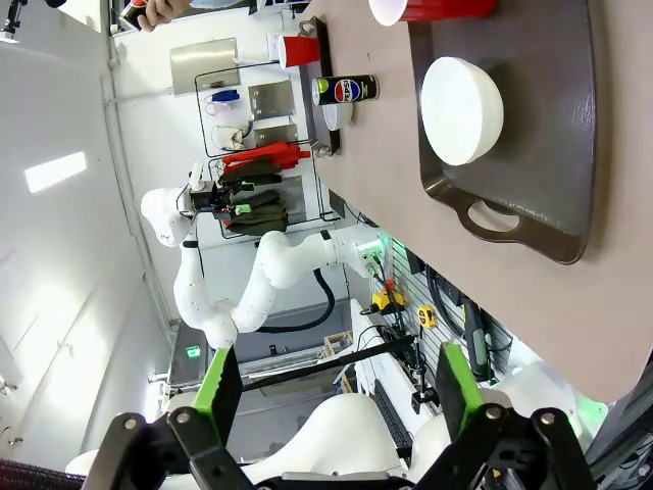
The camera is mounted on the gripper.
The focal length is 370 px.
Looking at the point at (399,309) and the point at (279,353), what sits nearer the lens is the point at (399,309).
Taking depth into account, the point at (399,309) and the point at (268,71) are 3.7 m apart.
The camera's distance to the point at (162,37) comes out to 3.4 m.
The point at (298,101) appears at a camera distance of 4.1 m.
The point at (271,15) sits 3.7 m from the camera.
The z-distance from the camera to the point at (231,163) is 4.0 m.
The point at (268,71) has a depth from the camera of 3.9 m.
